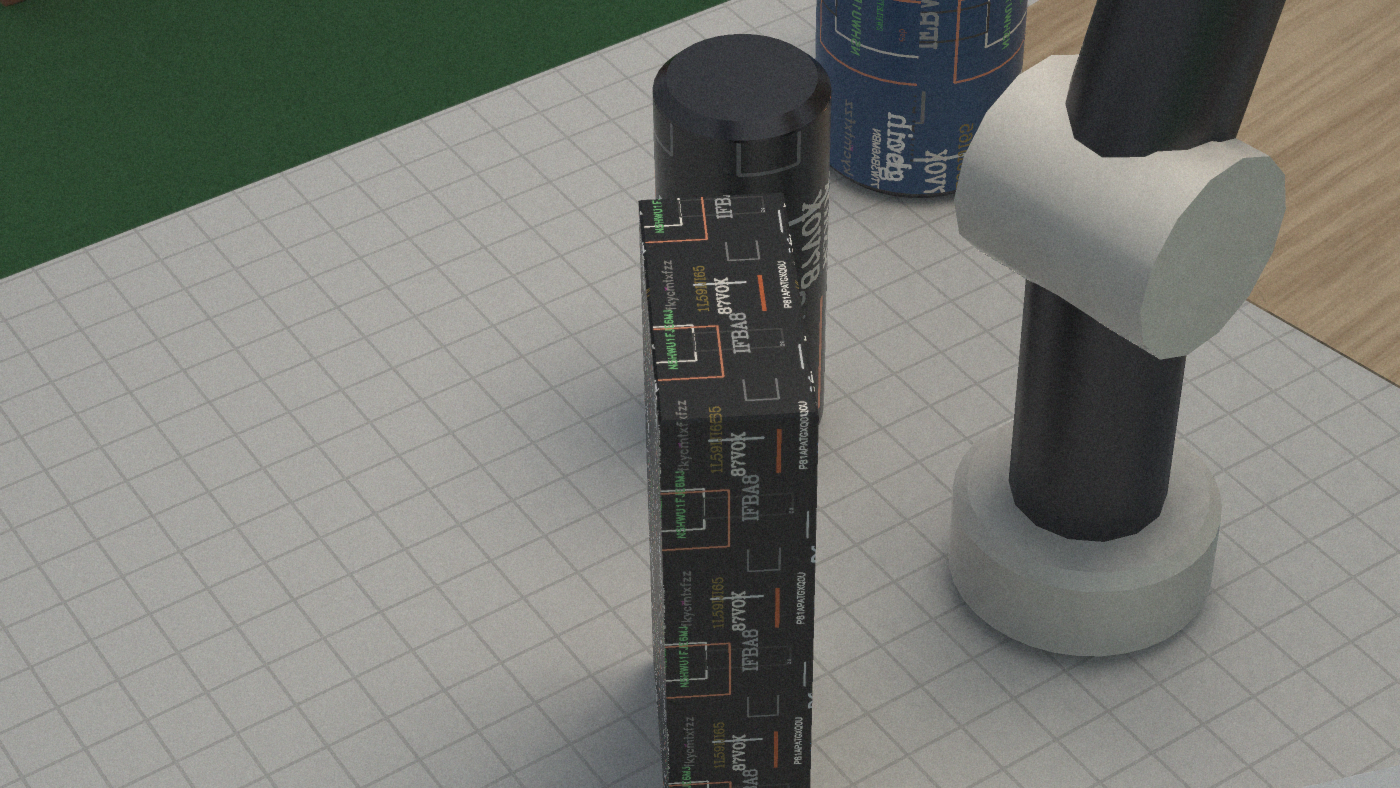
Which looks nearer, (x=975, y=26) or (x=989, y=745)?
(x=989, y=745)

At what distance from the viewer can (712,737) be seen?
721mm

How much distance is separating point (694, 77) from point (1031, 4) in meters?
0.305

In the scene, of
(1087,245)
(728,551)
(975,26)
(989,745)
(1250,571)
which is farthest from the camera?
(975,26)

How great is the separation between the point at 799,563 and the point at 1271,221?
0.174 m

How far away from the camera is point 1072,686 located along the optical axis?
2.678 feet

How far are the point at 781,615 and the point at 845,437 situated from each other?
21.2 centimetres

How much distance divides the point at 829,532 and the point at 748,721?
0.156 metres

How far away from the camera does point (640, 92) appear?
104.6 cm

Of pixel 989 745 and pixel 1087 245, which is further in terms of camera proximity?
pixel 989 745

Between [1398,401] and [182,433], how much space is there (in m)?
0.398

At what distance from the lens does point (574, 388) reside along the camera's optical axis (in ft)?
3.014

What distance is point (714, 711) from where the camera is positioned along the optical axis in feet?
2.344

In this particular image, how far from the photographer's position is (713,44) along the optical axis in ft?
2.730

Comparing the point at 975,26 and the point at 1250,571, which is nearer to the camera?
the point at 1250,571

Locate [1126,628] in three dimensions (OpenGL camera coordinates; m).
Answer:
(0.125, -0.069, -0.813)

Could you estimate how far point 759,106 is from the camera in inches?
31.81

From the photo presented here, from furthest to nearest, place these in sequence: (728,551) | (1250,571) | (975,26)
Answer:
(975,26)
(1250,571)
(728,551)

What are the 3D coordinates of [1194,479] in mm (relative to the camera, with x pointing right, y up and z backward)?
(148, -26, -831)

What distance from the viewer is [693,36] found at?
1073 mm

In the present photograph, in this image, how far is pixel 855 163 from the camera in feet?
3.241

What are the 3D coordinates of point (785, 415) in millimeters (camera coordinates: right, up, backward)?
(20, -5, -649)

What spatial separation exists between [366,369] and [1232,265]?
0.312 metres
